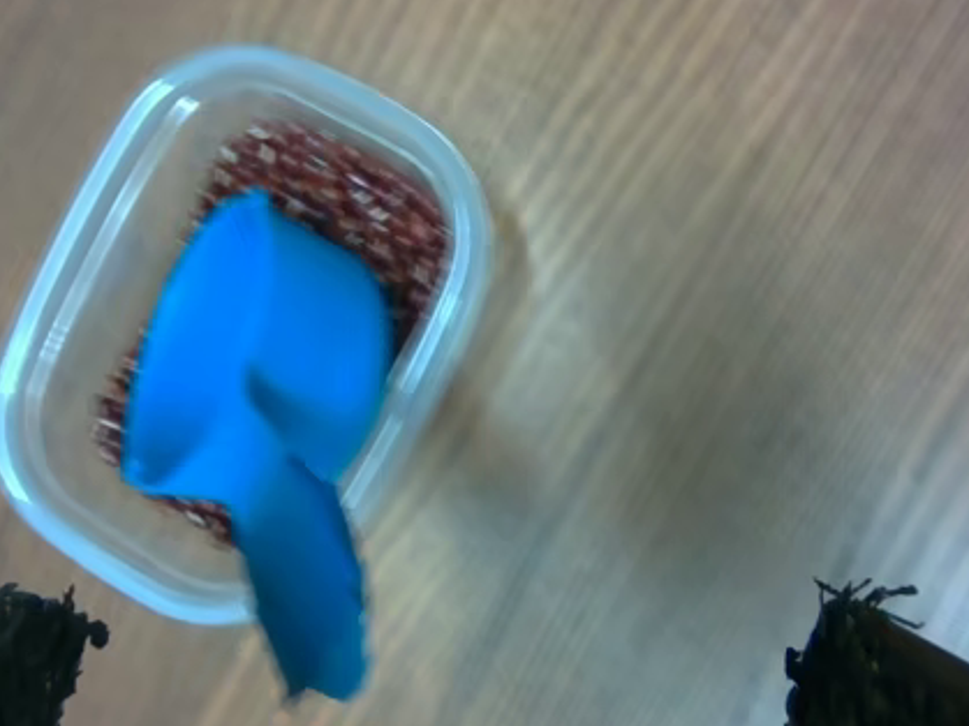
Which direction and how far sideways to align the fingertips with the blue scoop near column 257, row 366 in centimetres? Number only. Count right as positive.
-4.8
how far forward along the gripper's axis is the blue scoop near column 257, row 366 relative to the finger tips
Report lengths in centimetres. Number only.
9.8
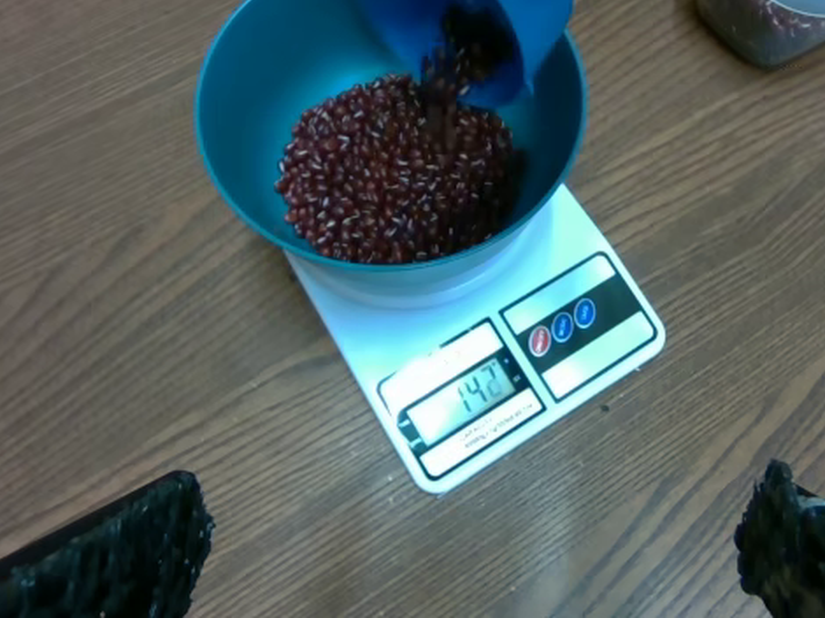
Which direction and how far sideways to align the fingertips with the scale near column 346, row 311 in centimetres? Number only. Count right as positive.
-7.3
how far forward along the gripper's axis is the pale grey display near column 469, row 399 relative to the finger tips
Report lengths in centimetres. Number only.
16.7
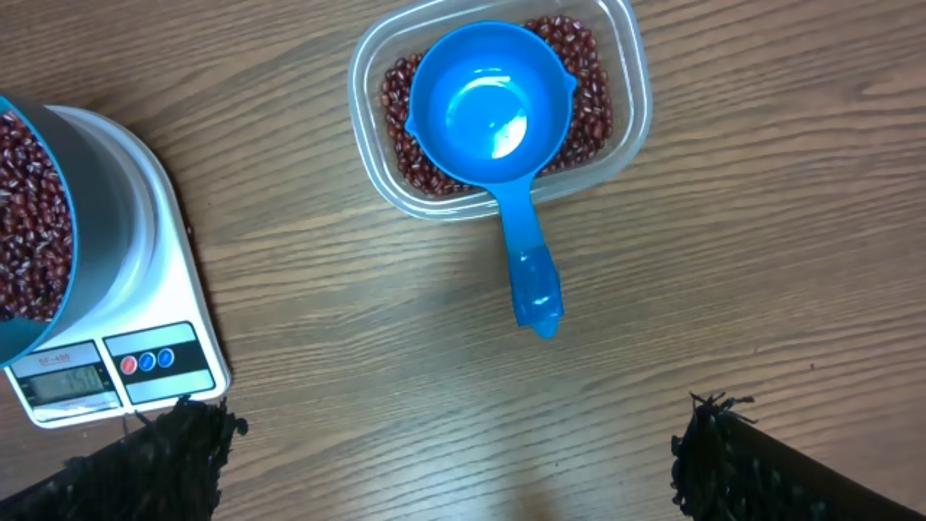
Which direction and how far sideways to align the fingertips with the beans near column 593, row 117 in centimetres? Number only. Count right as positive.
+8.0
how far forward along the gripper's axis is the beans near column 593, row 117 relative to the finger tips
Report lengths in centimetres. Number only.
22.0
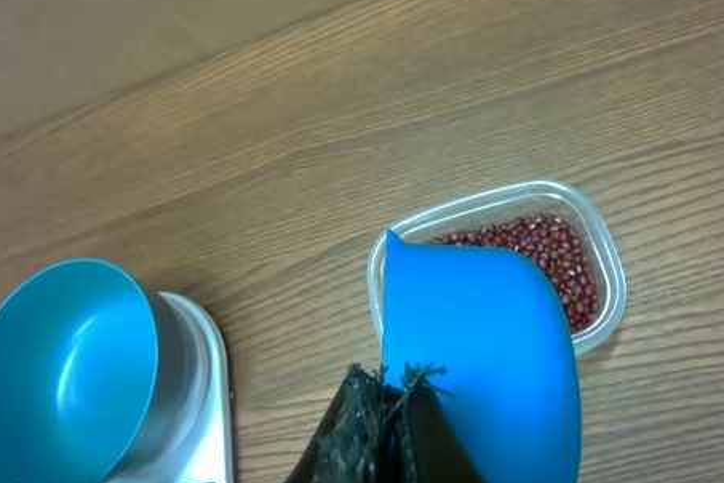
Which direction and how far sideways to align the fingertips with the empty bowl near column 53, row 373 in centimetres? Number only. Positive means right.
-28.7
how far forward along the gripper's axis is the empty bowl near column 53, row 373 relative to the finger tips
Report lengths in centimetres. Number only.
25.6
